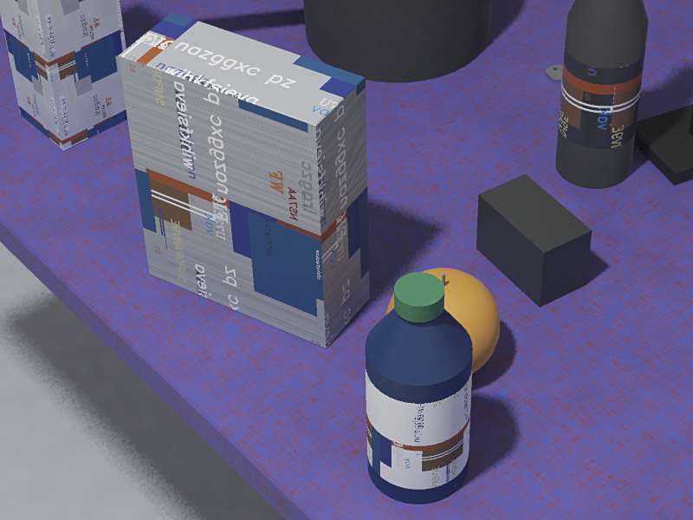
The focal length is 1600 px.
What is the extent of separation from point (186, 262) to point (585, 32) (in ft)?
1.10

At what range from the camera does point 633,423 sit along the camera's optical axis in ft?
3.53

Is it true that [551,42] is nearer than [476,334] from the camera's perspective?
No

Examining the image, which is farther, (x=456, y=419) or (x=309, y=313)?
(x=309, y=313)

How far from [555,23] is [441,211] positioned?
281 millimetres

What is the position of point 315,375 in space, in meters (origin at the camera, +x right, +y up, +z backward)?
(-0.021, -0.081, -1.116)

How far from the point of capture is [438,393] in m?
0.96

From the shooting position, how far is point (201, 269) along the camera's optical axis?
1158 mm

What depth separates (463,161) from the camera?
1.29 metres

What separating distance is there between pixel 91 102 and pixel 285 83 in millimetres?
318

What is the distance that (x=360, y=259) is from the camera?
3.721 feet

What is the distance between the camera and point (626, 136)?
4.051ft

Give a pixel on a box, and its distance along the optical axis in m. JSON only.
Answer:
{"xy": [250, 175], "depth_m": 1.066}

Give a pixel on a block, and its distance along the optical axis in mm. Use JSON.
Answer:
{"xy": [533, 239], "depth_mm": 1137}

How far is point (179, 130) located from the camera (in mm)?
1078

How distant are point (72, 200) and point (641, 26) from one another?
45.9cm

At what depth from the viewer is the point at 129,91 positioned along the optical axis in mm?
1082

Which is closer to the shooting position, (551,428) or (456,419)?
(456,419)

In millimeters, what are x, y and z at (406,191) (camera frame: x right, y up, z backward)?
(47, 54, -1264)
